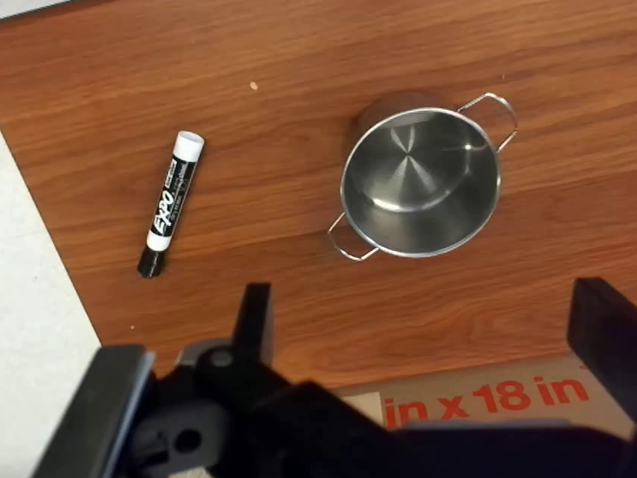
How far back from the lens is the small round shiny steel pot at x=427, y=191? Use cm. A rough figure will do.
About 39 centimeters.
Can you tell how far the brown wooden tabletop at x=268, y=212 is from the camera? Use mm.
About 415 millimeters.
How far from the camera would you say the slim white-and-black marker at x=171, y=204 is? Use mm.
About 397 millimeters.
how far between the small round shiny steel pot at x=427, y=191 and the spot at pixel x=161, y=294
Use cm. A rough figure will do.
About 23 centimeters.
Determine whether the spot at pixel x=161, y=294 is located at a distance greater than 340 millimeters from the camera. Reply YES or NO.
YES.
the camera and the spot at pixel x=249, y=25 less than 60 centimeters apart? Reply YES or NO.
YES.
